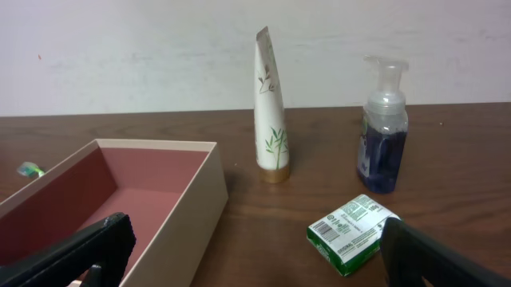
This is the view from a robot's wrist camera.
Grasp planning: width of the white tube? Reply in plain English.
Looks like 4 centimeters.

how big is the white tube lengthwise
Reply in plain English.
About 21 centimeters, I think.

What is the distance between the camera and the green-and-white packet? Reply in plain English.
About 26 centimeters from the camera.

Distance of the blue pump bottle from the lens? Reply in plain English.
Roughly 30 centimeters.

